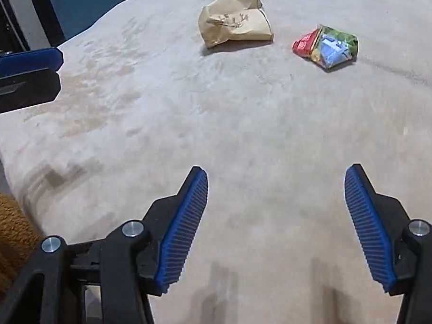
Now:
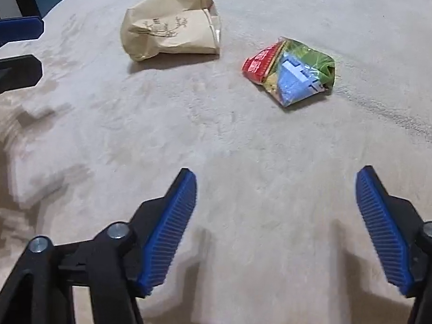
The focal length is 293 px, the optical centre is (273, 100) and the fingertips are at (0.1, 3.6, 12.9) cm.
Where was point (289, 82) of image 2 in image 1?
[329, 52]
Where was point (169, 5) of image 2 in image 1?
[234, 5]
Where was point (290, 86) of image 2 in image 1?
[329, 54]
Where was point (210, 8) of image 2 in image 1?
[261, 8]
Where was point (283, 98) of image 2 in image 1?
[325, 62]
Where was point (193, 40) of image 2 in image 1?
[254, 29]
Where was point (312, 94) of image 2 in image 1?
[344, 60]
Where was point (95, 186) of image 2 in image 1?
[191, 129]
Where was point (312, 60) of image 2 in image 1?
[342, 37]
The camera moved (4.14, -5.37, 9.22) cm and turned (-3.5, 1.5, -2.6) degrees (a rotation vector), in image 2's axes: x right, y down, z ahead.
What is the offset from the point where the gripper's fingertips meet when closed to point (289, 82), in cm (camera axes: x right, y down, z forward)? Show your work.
In image 1: (329, 52)
Lens distortion: small
Corrected for the turn = (329, 52) rotated by (3.5, -1.5, 2.6) degrees = (324, 36)
Parallax in y = 36 - 82 = -46 px
Pixels from centre = 36 - 100 = -64 px
Depth = (focal length * move down - pixels from centre * move ahead) / parallax = (293 * (-5.37) - (-64) * 9.22) / (-46) = (-1573.41 - (-590.08)) / (-46) = -983.33 / (-46) = 21.4 cm
Right of the camera = (x - centre x) * depth / focal length = (289 - 273) * 21.4 / 293 = 1.2 cm
Down from the camera = (y - centre y) * depth / focal length = (82 - 100) * 21.4 / 293 = -1.3 cm
From the fingertips = (right, down, depth) - fingertips = (1.2, -1.3, 21.4) - (0.1, 3.6, 12.9) = (1.1, -4.9, 8.5) cm
Would closing now pinch that exact spot? no
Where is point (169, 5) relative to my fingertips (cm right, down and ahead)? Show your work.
In image 1: (234, 5)
Lens distortion: too large to triangulate
Depth ~ 24.1 cm
Right of the camera ~ -9.3 cm
Down from the camera ~ -8.4 cm
From the fingertips = (right, down, depth) - fingertips = (-9.3, -8.4, 24.1) - (0.1, 3.6, 12.9) = (-9.4, -12.0, 11.2) cm
Would closing now pinch that exact spot? no
